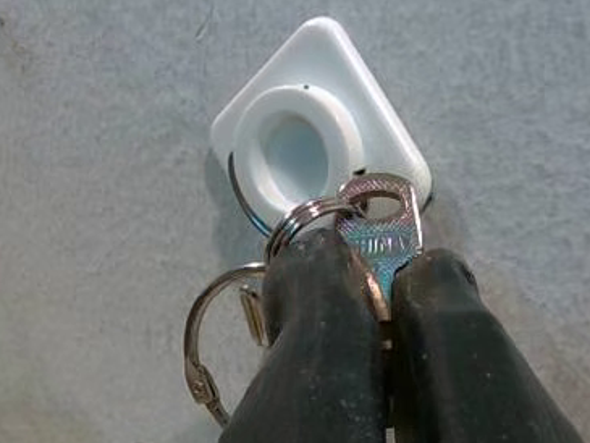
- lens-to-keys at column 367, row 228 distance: 12.3 cm.
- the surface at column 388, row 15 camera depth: 12.6 cm.
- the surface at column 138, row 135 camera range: 17.7 cm.
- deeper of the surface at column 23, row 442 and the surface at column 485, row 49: The surface at column 23, row 442.
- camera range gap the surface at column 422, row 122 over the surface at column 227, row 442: 6.1 cm.
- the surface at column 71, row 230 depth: 20.3 cm.
